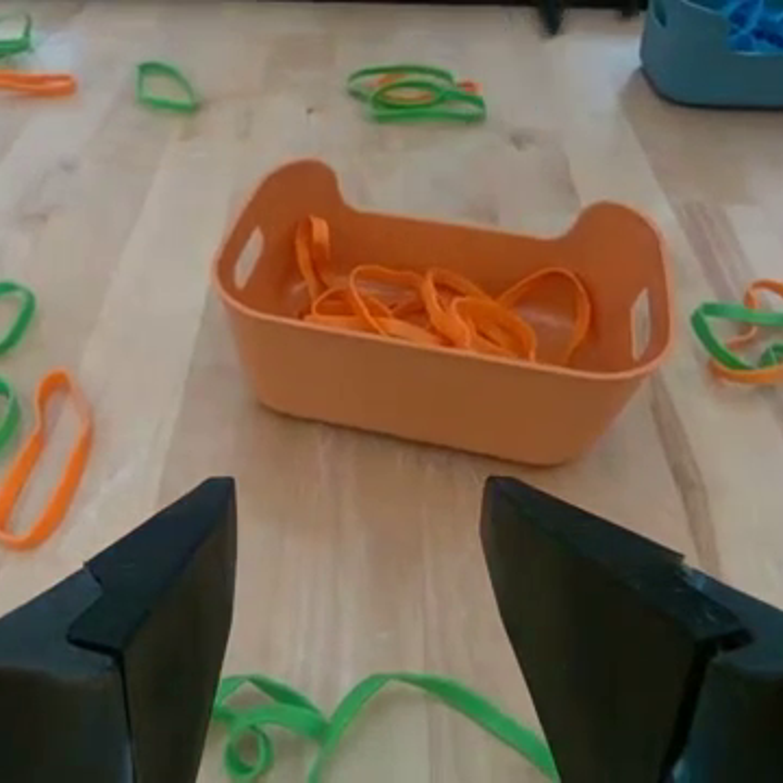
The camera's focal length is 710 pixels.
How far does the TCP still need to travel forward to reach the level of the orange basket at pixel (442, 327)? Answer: Close to 6.7 in.
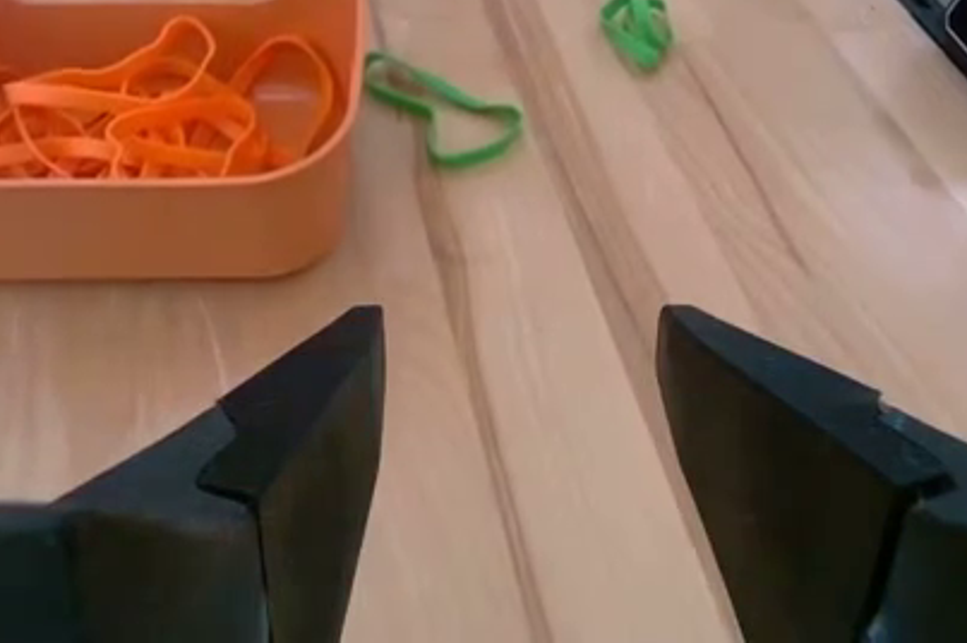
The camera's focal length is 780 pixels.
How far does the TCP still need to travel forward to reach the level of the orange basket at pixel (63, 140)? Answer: Close to 5.4 in.
